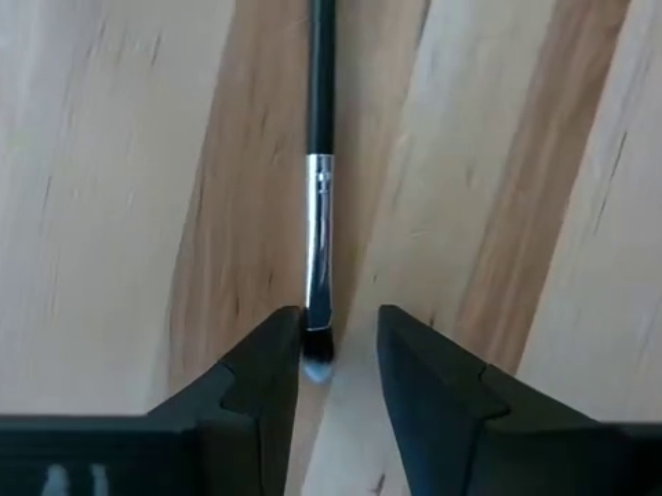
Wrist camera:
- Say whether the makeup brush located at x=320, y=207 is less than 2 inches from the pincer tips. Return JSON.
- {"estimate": true}
